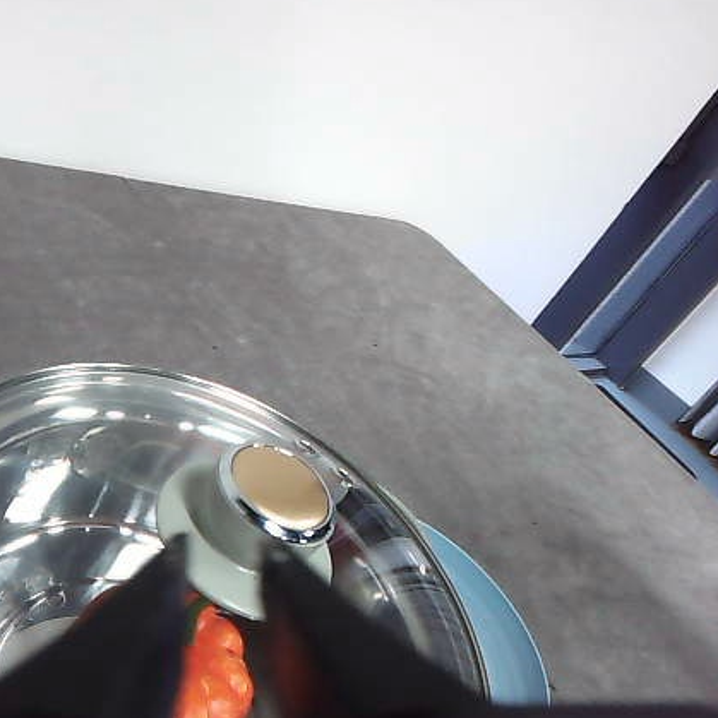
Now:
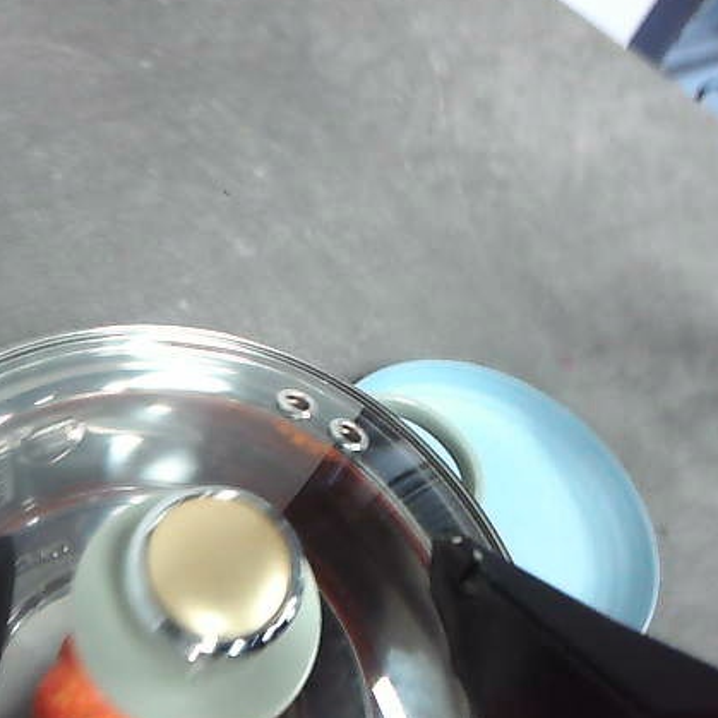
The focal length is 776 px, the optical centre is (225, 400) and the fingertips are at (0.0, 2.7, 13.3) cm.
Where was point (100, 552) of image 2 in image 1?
[180, 485]
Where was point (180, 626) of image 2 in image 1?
[258, 513]
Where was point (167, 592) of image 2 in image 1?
[246, 493]
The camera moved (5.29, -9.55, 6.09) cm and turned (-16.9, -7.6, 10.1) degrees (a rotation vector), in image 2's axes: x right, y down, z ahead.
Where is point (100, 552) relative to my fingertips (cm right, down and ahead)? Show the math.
Match in image 1: (180, 485)
Lens distortion: small
Corrected for the turn = (180, 485) rotated by (16.9, 7.6, -10.1) degrees = (279, 252)
Disparity in y = 252 - 552 = -300 px
Pixels from centre = 252 - 400 = -148 px
Depth = (focal length * move down - pixels from centre * move ahead) / disparity = (776 * (-9.55) - (-148) * 6.09) / (-300) = (-7410.8 - (-901.32)) / (-300) = -6509.48 / (-300) = 21.7 cm
Right of the camera = (x - centre x) * depth / focal length = (100 - 225) * 21.7 / 776 = -3.5 cm
Down from the camera = (y - centre y) * depth / focal length = (552 - 400) * 21.7 / 776 = 4.3 cm
Offset = (right, down, depth) - fingertips = (-3.5, 4.3, 21.7) - (0.0, 2.7, 13.3) = (-3.5, 1.6, 8.4) cm
Between the fingers? no
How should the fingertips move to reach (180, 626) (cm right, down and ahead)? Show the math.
Match in image 1: (258, 513)
Lens distortion: small
Corrected for the turn = (258, 513) rotated by (16.9, 7.6, -10.1) degrees = (362, 266)
Disparity in y = 266 - 626 = -360 px
Pixels from centre = 266 - 400 = -134 px
Depth = (focal length * move down - pixels from centre * move ahead) / disparity = (776 * (-9.55) - (-134) * 6.09) / (-360) = (-7410.8 - (-816.06)) / (-360) = -6594.74 / (-360) = 18.3 cm
Right of the camera = (x - centre x) * depth / focal length = (180 - 225) * 18.3 / 776 = -1.1 cm
Down from the camera = (y - centre y) * depth / focal length = (626 - 400) * 18.3 / 776 = 5.3 cm
Offset = (right, down, depth) - fingertips = (-1.1, 5.3, 18.3) - (0.0, 2.7, 13.3) = (-1.1, 2.6, 5.0) cm
Between the fingers? no
